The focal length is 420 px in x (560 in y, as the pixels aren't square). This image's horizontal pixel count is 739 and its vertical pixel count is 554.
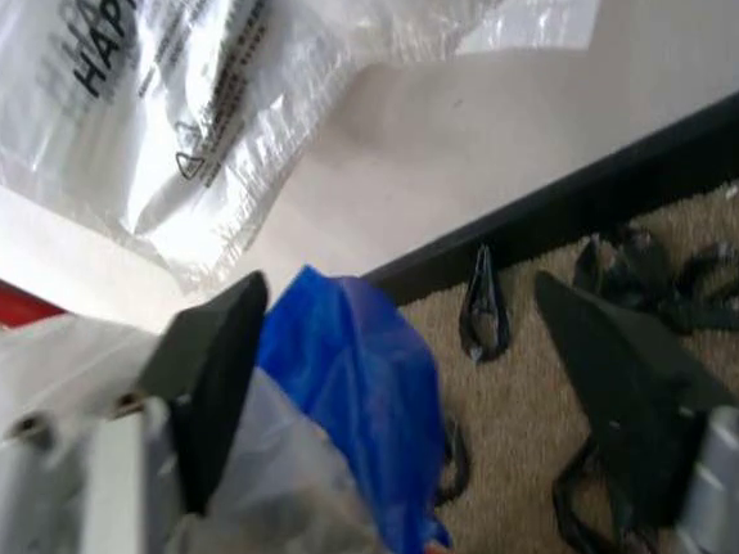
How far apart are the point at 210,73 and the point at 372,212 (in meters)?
0.17

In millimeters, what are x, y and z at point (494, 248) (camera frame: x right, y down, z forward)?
(103, -17, 348)

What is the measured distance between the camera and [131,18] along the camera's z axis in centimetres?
21.3

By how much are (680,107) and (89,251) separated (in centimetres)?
62.7

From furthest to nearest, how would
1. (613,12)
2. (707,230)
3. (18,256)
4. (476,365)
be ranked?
(18,256)
(476,365)
(707,230)
(613,12)

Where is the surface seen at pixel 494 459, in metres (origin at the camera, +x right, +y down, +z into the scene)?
(0.096, 0.106, 0.320)

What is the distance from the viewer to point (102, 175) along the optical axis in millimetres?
255

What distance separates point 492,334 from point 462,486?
0.315 feet

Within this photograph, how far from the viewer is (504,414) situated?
325 mm

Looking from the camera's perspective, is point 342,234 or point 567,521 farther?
point 342,234

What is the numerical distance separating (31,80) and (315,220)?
217mm

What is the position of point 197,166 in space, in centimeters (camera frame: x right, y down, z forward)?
(-10.7, -5.1, 25.6)

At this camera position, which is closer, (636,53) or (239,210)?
(636,53)

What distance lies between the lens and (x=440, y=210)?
34.1 centimetres

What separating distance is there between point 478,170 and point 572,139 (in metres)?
0.06

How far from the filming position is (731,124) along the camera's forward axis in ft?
0.75

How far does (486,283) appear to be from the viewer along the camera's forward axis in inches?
14.04

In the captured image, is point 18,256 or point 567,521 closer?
point 567,521

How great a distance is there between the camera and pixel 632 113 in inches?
9.58

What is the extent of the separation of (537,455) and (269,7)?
0.896ft

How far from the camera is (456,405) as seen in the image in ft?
1.19

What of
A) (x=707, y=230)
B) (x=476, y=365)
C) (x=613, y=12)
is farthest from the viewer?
(x=476, y=365)

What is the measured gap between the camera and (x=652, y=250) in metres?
0.28
